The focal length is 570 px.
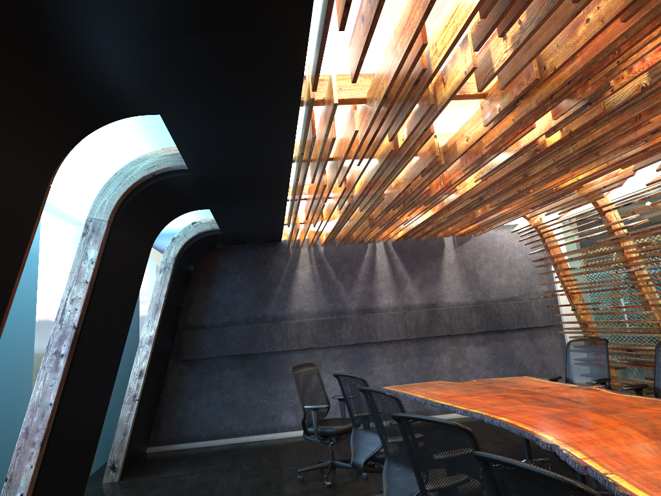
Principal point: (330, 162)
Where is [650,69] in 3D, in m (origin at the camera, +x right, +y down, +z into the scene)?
(1.88, -0.55, 3.34)

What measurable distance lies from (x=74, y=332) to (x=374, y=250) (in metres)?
6.08

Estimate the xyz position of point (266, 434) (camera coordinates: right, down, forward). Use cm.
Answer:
(-99, 425, 886)

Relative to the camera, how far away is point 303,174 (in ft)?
16.3

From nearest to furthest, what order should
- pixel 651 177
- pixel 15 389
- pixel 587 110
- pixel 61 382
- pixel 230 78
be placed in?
pixel 230 78 < pixel 587 110 < pixel 61 382 < pixel 15 389 < pixel 651 177

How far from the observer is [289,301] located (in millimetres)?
9449

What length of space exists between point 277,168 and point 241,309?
5.05 meters

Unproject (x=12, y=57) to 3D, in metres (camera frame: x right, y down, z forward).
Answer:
(-1.38, -0.46, 2.46)

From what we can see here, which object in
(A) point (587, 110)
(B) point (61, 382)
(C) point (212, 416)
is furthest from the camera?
(C) point (212, 416)

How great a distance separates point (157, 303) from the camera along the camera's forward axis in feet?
25.1

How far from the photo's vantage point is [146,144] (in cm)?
569

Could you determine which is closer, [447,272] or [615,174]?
[615,174]

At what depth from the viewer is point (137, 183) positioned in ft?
15.9

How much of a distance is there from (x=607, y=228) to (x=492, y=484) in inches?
223

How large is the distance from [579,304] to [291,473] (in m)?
4.36

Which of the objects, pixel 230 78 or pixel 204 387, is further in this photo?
pixel 204 387

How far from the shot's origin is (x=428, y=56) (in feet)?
9.93

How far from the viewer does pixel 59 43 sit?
2552 mm

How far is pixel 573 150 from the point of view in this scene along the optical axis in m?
4.83

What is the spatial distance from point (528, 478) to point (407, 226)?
6.44 m

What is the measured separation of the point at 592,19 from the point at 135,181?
3668 millimetres

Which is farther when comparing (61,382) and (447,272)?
(447,272)

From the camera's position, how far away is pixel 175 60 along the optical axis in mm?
2867
